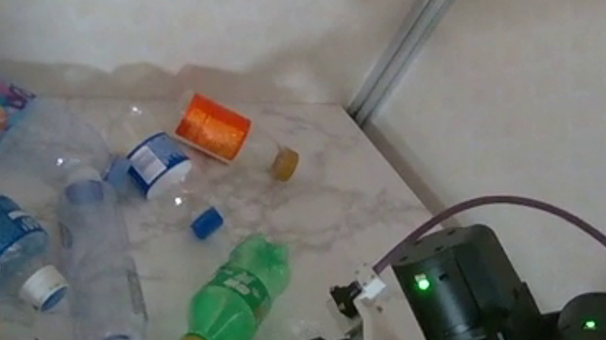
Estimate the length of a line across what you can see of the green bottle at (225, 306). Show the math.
Real size ≈ 5.9 cm
Edge pixels: (199, 289), (258, 328)
Apparent size = √((258 - 199)² + (328 - 289)²) = 71 px
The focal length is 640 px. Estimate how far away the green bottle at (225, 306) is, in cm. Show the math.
Depth = focal length · real size / apparent size = 640 · 5.9 / 71 = 53.2 cm
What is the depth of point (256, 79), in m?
0.888
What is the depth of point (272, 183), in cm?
78.5
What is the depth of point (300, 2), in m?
0.828
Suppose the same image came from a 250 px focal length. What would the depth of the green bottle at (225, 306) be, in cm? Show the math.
Depth = focal length · real size / apparent size = 250 · 5.9 / 71 = 20.8 cm
